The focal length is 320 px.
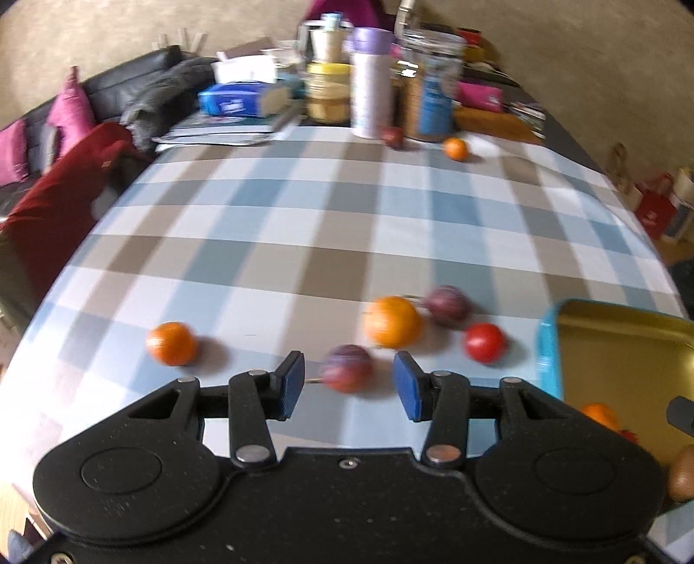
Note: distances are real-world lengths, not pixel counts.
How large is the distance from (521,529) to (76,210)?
2.126 feet

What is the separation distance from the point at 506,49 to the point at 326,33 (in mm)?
1211

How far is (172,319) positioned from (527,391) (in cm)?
29.8

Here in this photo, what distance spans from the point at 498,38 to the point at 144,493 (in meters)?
1.77

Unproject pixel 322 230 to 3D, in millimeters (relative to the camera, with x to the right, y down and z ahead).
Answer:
(-31, -59, 358)

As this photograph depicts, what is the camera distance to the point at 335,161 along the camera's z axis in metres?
0.46

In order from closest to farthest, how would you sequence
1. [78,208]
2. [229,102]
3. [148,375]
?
[148,375] < [78,208] < [229,102]

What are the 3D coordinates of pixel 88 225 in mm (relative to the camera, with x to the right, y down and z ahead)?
(-468, -102, 433)

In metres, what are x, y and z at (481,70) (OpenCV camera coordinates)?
(0.502, -0.810, 0.970)

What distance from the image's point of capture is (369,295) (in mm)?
298

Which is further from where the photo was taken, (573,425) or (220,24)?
(220,24)

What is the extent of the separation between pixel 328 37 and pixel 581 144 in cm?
163.8

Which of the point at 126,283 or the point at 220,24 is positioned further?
the point at 220,24

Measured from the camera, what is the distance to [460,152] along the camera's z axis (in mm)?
453

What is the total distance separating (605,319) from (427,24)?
4.935 ft

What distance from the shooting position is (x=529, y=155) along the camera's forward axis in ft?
1.57

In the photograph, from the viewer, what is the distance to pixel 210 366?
0.819 ft

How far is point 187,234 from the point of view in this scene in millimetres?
359

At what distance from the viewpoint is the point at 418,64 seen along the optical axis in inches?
15.85

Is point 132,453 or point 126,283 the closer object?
point 132,453

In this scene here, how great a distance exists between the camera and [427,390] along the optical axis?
0.345 feet

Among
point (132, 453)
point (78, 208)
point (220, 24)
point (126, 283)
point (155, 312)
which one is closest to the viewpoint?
point (132, 453)

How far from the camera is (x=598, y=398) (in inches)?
8.52
